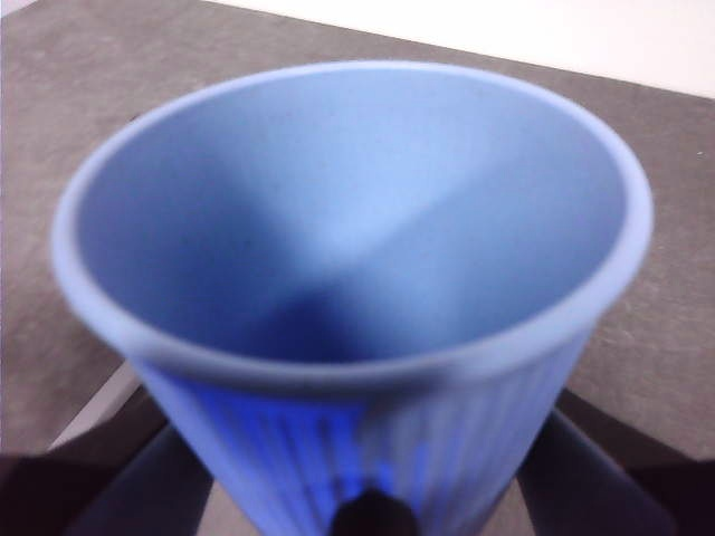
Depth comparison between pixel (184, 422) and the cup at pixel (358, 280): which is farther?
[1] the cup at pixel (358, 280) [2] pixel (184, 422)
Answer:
1
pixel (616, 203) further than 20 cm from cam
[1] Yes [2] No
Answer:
2
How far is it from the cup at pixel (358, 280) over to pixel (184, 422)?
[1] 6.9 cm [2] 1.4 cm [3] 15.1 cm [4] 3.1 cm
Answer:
1
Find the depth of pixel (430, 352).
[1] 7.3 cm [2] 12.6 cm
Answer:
2
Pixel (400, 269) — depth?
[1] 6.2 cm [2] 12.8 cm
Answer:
2
